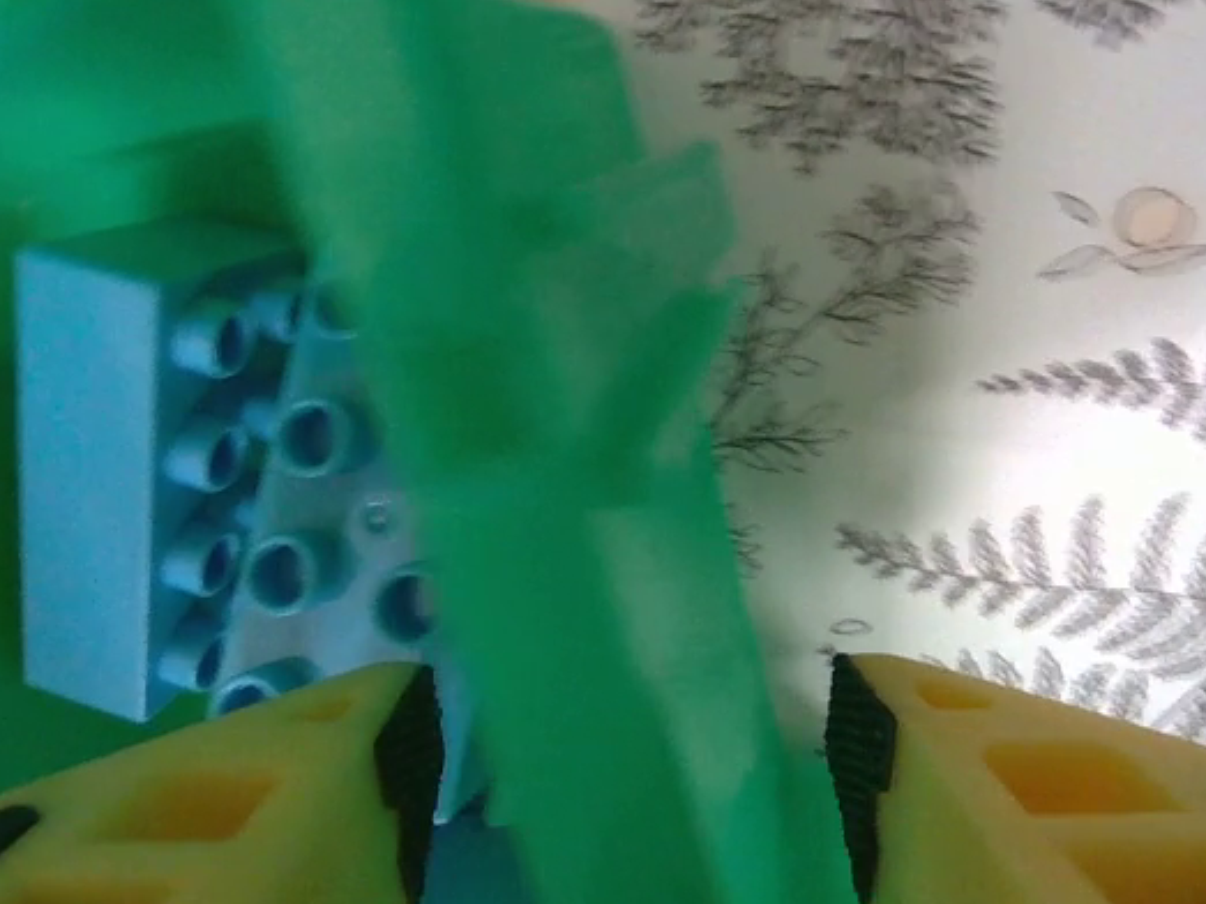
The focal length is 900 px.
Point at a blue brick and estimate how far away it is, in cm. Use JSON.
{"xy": [153, 333], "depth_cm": 10.5}
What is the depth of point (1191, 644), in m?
0.12
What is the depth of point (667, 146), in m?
0.12
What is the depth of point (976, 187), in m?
0.11
